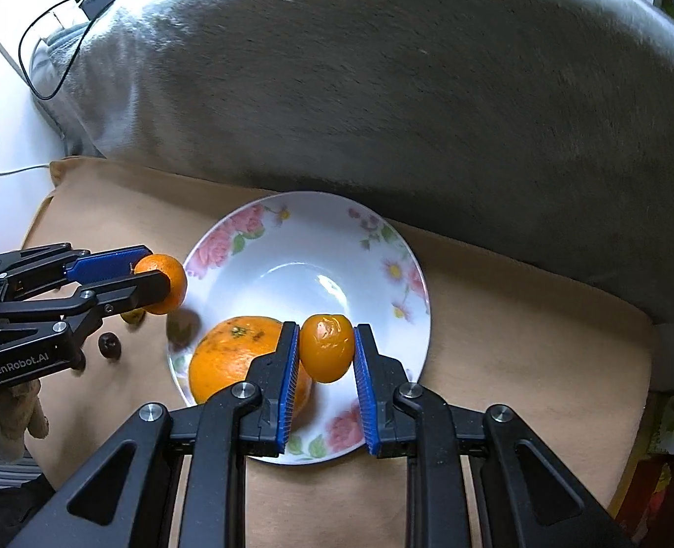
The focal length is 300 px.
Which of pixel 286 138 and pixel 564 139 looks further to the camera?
pixel 286 138

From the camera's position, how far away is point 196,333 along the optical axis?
0.197 meters

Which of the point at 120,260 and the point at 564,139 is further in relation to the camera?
the point at 120,260

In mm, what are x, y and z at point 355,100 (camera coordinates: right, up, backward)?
(10, 80, -124)

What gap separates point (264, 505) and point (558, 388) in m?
0.221

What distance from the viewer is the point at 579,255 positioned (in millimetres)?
151

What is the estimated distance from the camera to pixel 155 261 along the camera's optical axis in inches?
6.13

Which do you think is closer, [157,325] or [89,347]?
[157,325]

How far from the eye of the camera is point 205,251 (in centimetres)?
21.0

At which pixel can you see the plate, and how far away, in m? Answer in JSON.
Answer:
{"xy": [281, 221], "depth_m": 0.207}

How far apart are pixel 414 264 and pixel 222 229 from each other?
0.456 feet

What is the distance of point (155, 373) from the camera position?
0.231 m

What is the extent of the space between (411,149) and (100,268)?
20.1 cm

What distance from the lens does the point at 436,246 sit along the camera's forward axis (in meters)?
0.183

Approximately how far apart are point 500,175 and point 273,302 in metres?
0.165

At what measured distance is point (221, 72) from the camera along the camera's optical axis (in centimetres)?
11.9

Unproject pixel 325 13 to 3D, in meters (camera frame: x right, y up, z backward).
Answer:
(-0.003, 0.092, -0.078)

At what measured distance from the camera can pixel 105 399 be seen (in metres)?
0.248

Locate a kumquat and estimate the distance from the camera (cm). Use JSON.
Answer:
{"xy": [326, 347], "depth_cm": 11.0}
